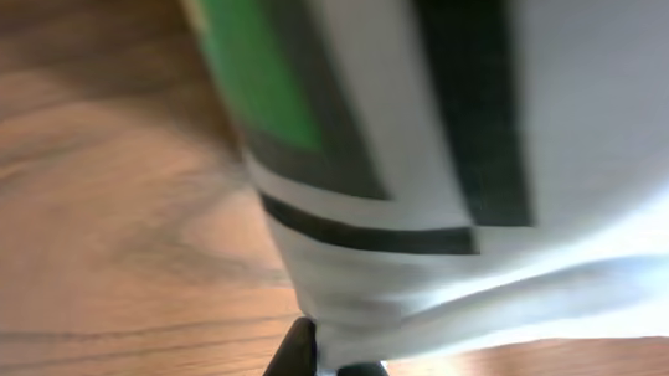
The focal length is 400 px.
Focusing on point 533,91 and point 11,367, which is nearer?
point 533,91

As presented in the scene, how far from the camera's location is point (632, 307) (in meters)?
0.133

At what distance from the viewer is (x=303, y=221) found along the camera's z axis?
107 mm

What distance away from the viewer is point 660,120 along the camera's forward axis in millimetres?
91

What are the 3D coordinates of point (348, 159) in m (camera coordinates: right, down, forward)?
(0.003, -0.007, 0.095)

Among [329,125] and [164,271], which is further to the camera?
[164,271]

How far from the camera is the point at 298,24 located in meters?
0.075

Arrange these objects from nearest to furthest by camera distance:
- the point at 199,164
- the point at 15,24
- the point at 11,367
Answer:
the point at 15,24 < the point at 199,164 < the point at 11,367

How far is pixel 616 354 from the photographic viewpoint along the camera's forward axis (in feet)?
0.537

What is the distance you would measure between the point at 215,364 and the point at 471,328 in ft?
0.326

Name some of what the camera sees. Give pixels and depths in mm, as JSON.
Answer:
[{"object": "white fabric", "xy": [421, 307], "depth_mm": 128}]

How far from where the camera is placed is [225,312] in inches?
5.33

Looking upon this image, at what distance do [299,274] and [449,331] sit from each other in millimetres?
56

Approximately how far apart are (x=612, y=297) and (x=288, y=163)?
0.113 metres

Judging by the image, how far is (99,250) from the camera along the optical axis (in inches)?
4.49

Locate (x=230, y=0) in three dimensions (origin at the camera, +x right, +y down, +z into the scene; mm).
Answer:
(-19, -34, 72)

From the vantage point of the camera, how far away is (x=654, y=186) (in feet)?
0.338

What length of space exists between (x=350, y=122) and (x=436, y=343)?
8.9cm
